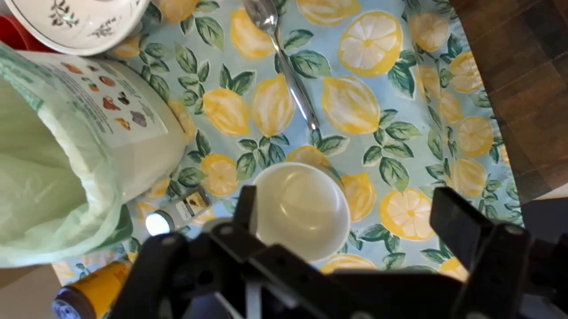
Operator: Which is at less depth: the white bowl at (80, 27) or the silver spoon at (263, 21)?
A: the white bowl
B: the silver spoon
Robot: B: the silver spoon
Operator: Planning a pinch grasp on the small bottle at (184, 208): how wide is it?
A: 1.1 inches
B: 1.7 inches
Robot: B: 1.7 inches
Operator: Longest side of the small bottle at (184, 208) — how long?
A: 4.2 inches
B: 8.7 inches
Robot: A: 4.2 inches
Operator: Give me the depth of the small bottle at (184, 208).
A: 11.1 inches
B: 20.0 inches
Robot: B: 20.0 inches
